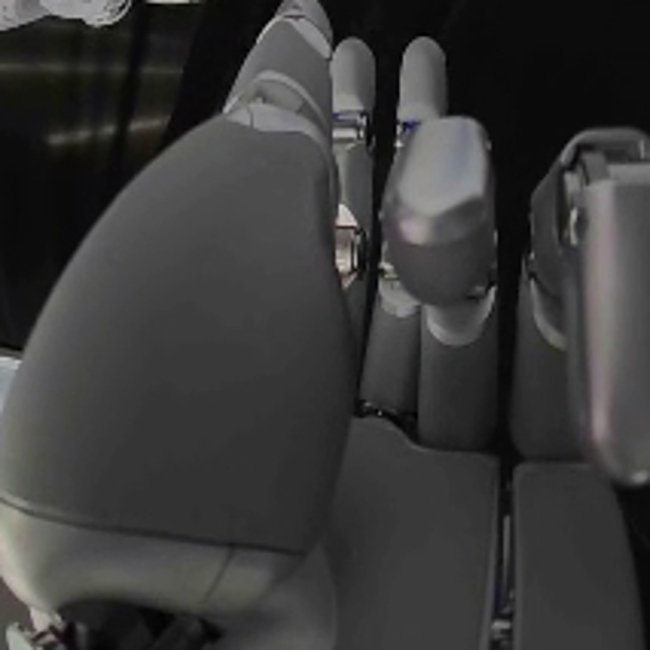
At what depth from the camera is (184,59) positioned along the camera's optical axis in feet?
2.715

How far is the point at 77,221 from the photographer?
991 millimetres

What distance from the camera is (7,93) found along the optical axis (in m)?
0.702

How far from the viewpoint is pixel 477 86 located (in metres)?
0.475

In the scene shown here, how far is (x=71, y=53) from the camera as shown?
71.3 cm

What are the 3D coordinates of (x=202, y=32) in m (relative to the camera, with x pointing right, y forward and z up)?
(-0.284, 0.799, 0.536)

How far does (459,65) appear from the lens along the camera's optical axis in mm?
488

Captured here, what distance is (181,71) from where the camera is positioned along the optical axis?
845 mm

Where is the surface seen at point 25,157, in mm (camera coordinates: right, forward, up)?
(-767, 817, 300)

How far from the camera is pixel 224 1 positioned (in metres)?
0.774

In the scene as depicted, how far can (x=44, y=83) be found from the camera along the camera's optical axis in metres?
0.730

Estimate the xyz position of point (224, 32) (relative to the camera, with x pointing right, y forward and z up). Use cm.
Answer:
(-23.5, 81.5, 54.3)
